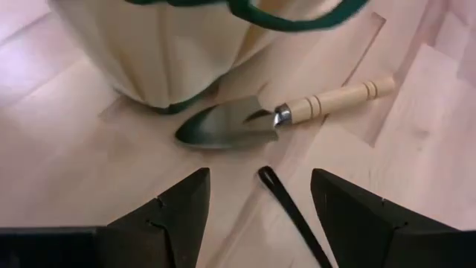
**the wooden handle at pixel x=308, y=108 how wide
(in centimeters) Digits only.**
1.5

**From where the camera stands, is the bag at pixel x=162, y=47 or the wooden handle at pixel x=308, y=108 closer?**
bag

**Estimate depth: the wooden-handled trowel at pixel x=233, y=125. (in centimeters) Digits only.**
17.1

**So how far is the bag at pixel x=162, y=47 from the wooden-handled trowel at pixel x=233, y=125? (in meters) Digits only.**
0.076

